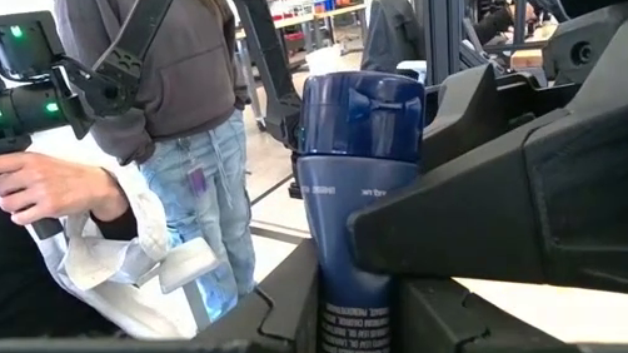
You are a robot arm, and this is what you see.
Operator: Which is closest to the camera between pixel column 579, row 164 and pixel column 273, row 71?
Robot: Pixel column 579, row 164.
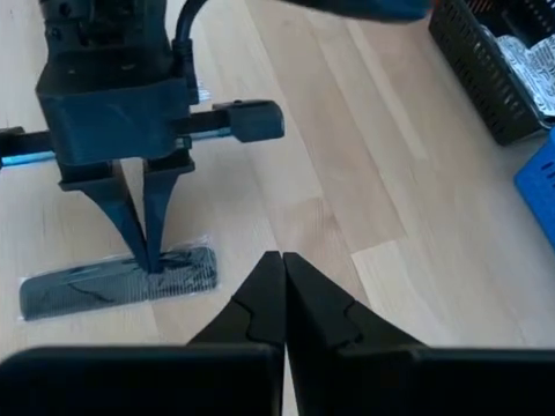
Operator: Which is closest to the camera between pixel column 281, row 342 and pixel column 248, row 145?
Robot: Pixel column 281, row 342.
